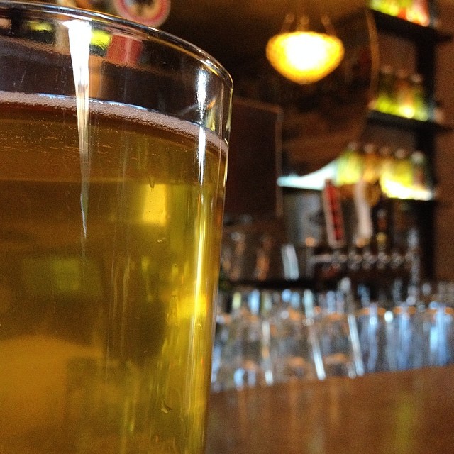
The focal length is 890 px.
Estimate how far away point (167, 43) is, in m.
2.04
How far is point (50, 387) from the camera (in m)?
2.00
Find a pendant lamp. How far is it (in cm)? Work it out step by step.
Location: (304, 50)
Edge pixels: (266, 49), (343, 52)
Apparent size = √((343 − 266)² + (52 − 49)²) = 77 px
Physical size ≈ 38.6 cm
Distance from the camera = focal length × physical size / apparent size = 890 × 38.6 / 77 = 446.2 cm
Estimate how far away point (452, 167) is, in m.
5.20
